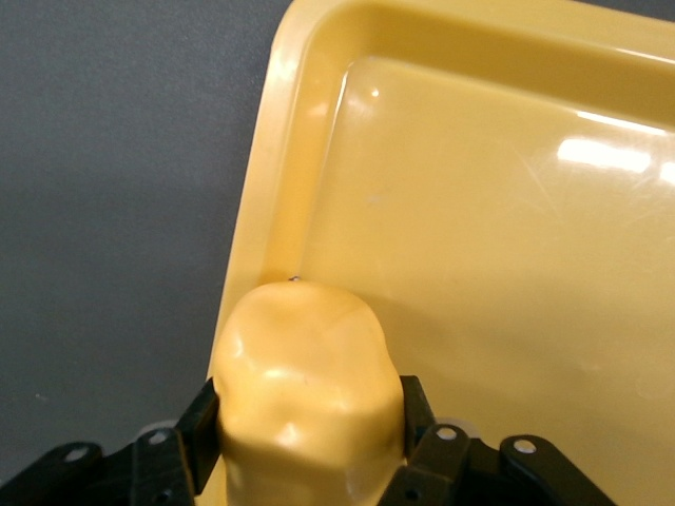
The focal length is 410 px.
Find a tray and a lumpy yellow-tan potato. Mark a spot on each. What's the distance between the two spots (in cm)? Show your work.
Tray: pixel (462, 162), depth ≈ 17.7 cm
Lumpy yellow-tan potato: pixel (308, 385), depth ≈ 12.4 cm
Difference in the image plane ≈ 10.1 cm
Depth difference = 17.7 - 12.4 = 5.3 cm
Total distance = √(difference in the image plane² + depth difference²) = √(10.1² + 5.3²) = 11.4 cm
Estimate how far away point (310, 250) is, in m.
0.187
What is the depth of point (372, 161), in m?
0.179
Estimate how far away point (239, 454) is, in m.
0.124
